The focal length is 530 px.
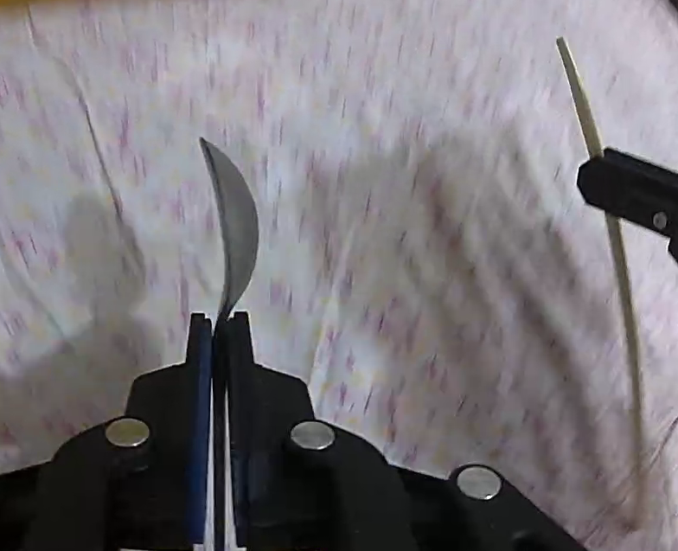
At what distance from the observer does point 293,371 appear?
168 mm

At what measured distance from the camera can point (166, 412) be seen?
0.08 m

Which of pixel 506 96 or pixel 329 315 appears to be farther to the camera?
pixel 506 96

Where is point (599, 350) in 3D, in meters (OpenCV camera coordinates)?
(0.121, 0.037, 0.224)

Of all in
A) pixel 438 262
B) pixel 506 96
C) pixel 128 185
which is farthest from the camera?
pixel 506 96

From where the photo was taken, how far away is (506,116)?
24.8 cm

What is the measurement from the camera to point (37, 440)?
13.1 centimetres

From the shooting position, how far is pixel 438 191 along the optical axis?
0.21 meters

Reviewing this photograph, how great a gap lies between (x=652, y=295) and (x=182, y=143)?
244 mm

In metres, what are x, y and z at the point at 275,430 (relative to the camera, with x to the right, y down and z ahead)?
(-0.009, 0.024, 0.080)

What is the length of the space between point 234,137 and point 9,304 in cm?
9.9

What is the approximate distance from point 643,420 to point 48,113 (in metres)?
0.29

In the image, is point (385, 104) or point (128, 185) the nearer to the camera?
point (128, 185)

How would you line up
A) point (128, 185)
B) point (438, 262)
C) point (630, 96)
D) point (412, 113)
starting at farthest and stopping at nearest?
point (630, 96) > point (412, 113) > point (438, 262) > point (128, 185)

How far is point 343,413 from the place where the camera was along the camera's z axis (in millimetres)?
170

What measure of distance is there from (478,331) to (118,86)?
0.16 metres

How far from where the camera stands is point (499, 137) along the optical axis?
9.45 inches

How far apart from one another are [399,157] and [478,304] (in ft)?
0.22

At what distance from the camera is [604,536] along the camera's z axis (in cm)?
19.6

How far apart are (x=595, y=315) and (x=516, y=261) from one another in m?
0.05

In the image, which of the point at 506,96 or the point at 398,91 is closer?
the point at 398,91

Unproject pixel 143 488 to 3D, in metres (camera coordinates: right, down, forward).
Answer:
(-0.025, 0.030, 0.066)

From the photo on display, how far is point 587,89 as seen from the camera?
0.945ft
